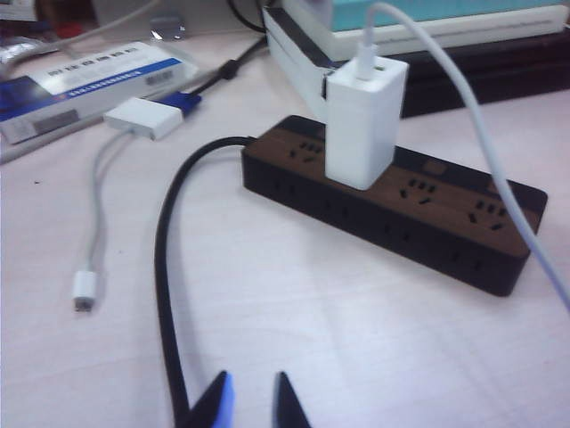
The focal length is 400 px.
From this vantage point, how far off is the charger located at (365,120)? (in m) Maybe 0.228 m.
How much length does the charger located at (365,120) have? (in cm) Around 8.4 cm long.
